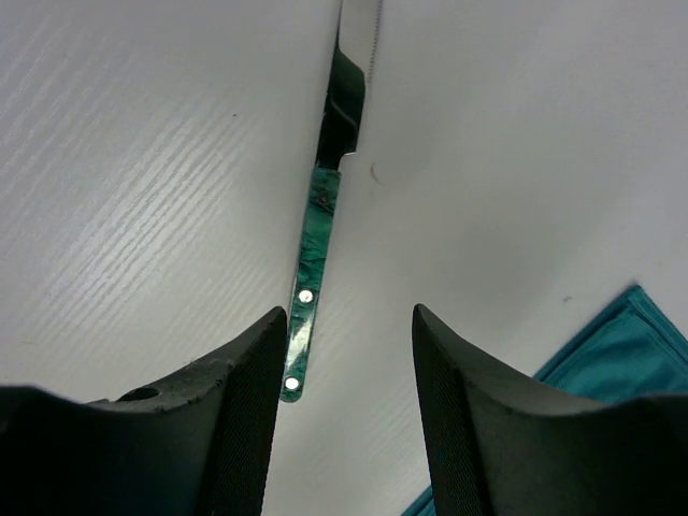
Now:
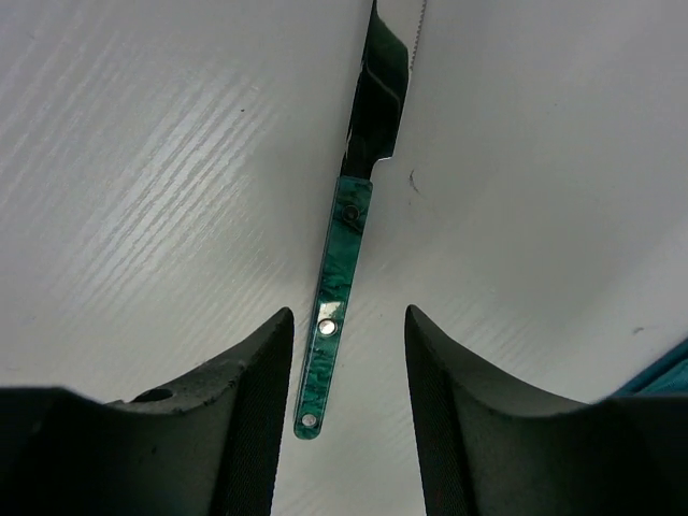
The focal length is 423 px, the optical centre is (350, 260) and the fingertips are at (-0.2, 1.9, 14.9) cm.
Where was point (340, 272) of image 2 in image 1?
[315, 248]
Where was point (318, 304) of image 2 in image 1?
[298, 276]
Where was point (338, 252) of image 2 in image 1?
[313, 230]
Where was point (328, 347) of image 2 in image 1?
[307, 315]
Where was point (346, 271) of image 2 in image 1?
[321, 246]
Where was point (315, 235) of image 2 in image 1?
[294, 218]
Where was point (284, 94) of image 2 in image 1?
[267, 103]
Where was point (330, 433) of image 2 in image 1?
[311, 394]
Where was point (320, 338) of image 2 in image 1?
[300, 306]
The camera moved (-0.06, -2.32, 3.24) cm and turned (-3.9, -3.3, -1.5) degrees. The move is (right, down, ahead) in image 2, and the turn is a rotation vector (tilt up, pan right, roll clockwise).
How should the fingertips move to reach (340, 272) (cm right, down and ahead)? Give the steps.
In image 1: (315, 248)
Lens distortion: small
Without the rotation = (315, 248) rotated by (3.9, 3.3, 1.5) degrees = (340, 219)
Parallax in y = 219 − 272 = -53 px
Pixels from centre = 219 − 260 = -41 px
Depth = (focal length × move down − pixels from centre × move ahead) ÷ parallax = (423 × (-2.32) − (-41) × 3.24) ÷ (-53) = (-981.36 − (-132.84)) ÷ (-53) = -848.52 ÷ (-53) = 16.0 cm
Right of the camera = (x − centre x) × depth ÷ focal length = (340 − 350) × 16.0 ÷ 423 = -0.4 cm
Down from the camera = (y − centre y) × depth ÷ focal length = (272 − 260) × 16.0 ÷ 423 = 0.5 cm
Offset = (right, down, depth) − fingertips = (-0.4, 0.5, 16.0) − (-0.2, 1.9, 14.9) = (-0.2, -1.4, 1.1) cm
Between the fingers? no
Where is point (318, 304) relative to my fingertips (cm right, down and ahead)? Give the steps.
In image 1: (298, 276)
Lens distortion: small
Without the rotation = (298, 276) rotated by (3.9, 3.3, 1.5) degrees = (323, 246)
Parallax in y = 246 − 304 = -58 px
Pixels from centre = 246 − 260 = -14 px
Depth = (focal length × move down − pixels from centre × move ahead) ÷ parallax = (423 × (-2.32) − (-14) × 3.24) ÷ (-58) = (-981.36 − (-45.36)) ÷ (-58) = -936 ÷ (-58) = 16.1 cm
Right of the camera = (x − centre x) × depth ÷ focal length = (318 − 350) × 16.1 ÷ 423 = -1.2 cm
Down from the camera = (y − centre y) × depth ÷ focal length = (304 − 260) × 16.1 ÷ 423 = 1.7 cm
Offset = (right, down, depth) − fingertips = (-1.2, 1.7, 16.1) − (-0.2, 1.9, 14.9) = (-1.0, -0.2, 1.2) cm
Between the fingers? maybe
